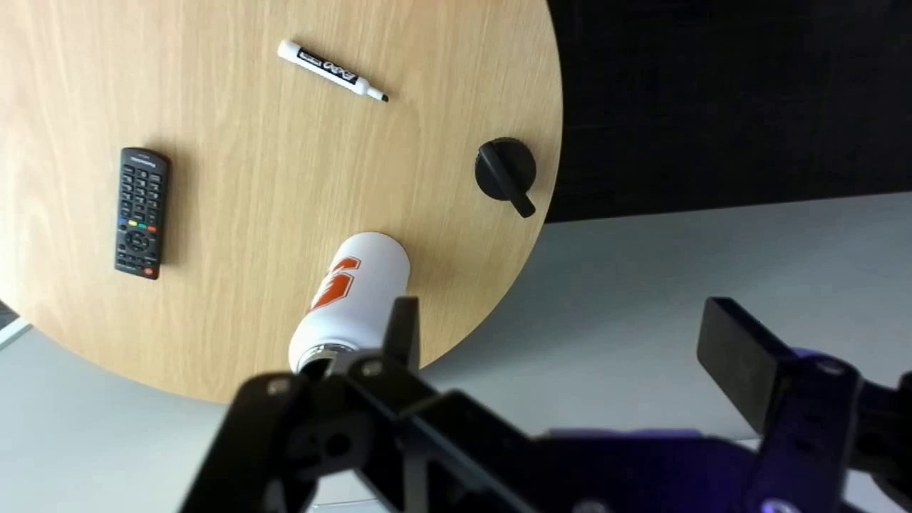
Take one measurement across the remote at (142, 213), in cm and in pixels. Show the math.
Real span ≈ 5.0 cm
Endpoints: (118, 211), (164, 215)
Span in the image = √((164 − 118)² + (215 − 211)²) = 46 px
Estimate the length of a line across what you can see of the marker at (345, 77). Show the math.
Real span ≈ 12.2 cm
Endpoints: (279, 45), (388, 98)
Span in the image = √((388 − 279)² + (98 − 45)²) = 121 px
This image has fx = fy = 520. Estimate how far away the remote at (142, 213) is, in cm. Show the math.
Depth = focal length × real span ÷ span in the image = 520 × 5.0 ÷ 46 = 56.5 cm
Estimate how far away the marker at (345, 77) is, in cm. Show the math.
Depth = focal length × real span ÷ span in the image = 520 × 12.2 ÷ 121 = 52.4 cm
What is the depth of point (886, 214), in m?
1.154
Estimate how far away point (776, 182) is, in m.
1.404
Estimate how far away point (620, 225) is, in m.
1.250
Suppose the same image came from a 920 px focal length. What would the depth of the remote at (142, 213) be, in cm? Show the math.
Depth = focal length × real span ÷ span in the image = 920 × 5.0 ÷ 46 = 100.0 cm
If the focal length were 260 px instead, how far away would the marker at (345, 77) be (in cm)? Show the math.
Depth = focal length × real span ÷ span in the image = 260 × 12.2 ÷ 121 = 26.2 cm
